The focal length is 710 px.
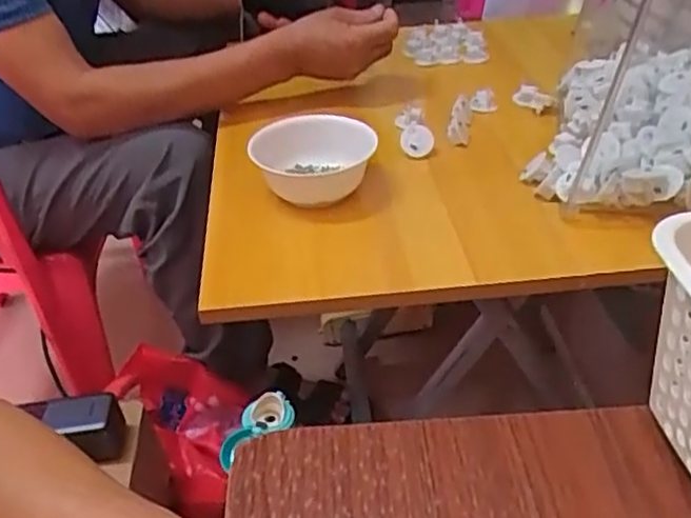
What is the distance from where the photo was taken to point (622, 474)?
1.186 feet

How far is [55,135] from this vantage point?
0.82 meters

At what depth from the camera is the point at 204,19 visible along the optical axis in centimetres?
110.7

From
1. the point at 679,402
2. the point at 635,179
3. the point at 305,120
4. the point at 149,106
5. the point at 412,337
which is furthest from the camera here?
the point at 412,337

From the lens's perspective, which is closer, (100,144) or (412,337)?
(100,144)

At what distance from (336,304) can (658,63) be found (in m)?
0.46

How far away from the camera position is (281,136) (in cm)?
70.5

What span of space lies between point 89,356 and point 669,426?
2.733 feet

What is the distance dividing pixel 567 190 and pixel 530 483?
315 mm

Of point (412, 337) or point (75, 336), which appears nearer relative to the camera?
point (75, 336)

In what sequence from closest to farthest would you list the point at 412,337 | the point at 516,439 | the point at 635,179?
the point at 516,439 → the point at 635,179 → the point at 412,337

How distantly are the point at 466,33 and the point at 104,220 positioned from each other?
1.779 feet

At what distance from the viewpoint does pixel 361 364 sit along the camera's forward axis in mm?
1191

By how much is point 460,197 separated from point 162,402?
50.7cm

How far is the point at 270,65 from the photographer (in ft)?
2.61

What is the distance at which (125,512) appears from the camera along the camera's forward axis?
0.28m

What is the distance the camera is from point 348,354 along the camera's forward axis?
1.21 metres

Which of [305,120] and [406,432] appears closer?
[406,432]

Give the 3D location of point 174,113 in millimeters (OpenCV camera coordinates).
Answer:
(-192, -164, 785)

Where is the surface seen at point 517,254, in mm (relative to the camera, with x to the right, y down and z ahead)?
(171, -5, 711)

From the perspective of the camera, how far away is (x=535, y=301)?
1.12 metres

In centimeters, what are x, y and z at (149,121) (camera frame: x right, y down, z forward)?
(-21.9, -15.3, 77.7)

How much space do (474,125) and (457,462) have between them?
0.53 meters
